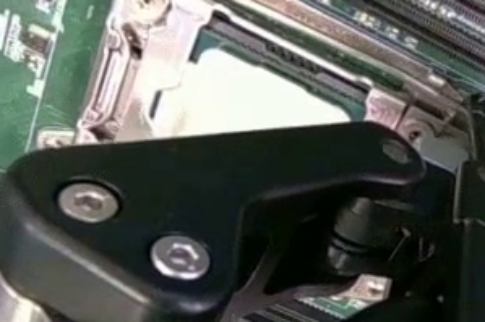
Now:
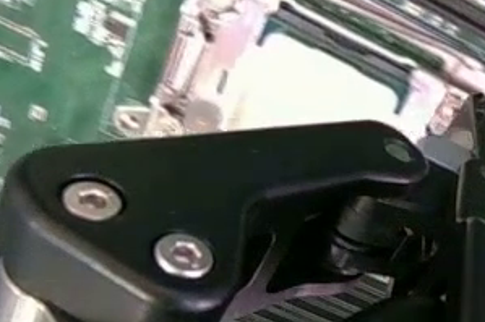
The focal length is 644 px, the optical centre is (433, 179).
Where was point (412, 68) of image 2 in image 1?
[368, 87]
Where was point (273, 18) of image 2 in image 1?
[208, 31]
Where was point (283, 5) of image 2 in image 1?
[218, 16]
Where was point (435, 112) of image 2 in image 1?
hidden
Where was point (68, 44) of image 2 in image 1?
out of view
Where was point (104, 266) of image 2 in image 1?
on the gripper
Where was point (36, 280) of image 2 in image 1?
on the gripper
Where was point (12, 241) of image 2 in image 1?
on the gripper
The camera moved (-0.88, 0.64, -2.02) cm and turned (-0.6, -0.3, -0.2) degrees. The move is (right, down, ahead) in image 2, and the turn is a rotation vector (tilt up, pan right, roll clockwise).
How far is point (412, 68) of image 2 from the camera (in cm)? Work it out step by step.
In image 1: (368, 87)
Lens distortion: small
Corrected for the turn = (368, 87) rotated by (0.6, 0.3, 0.2) degrees = (372, 80)
Disparity in x = 372 - 412 = -40 px
Pixels from centre = 372 - 433 = -61 px
Depth = (focal length × move right - pixels from centre × move ahead) / disparity = (644 × (-0.88) - (-61) × (-2.02)) / (-40) = (-566.72 - 123.22) / (-40) = -689.94 / (-40) = 17.2 cm
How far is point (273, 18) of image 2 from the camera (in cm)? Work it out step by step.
In image 1: (208, 31)
Lens distortion: small
Corrected for the turn = (208, 31) rotated by (0.6, 0.3, 0.2) degrees = (212, 23)
Disparity in x = 212 - 273 = -61 px
Pixels from centre = 212 - 433 = -221 px
Depth = (focal length × move right - pixels from centre × move ahead) / disparity = (644 × (-0.88) - (-221) × (-2.02)) / (-61) = (-566.72 - 446.42) / (-61) = -1013.14 / (-61) = 16.6 cm
